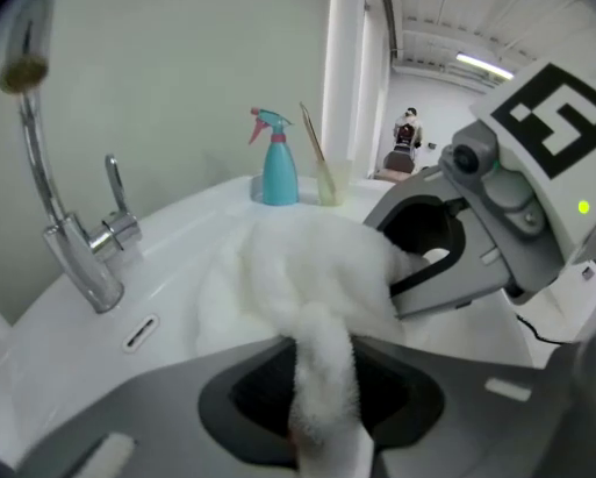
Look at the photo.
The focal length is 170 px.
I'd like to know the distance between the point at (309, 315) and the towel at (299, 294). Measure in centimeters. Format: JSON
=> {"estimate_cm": 1.4}
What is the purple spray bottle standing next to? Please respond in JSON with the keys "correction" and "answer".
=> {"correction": "The spray bottle is teal with a pink trigger, not purple.", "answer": "It is standing next to a translucent cup that holds a slender upright item."}
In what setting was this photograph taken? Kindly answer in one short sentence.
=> The photograph was taken at a white washbasin in an indoor room.
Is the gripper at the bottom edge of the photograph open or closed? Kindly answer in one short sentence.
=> The gripper appears to be closed on part of the white fluffy cloth.
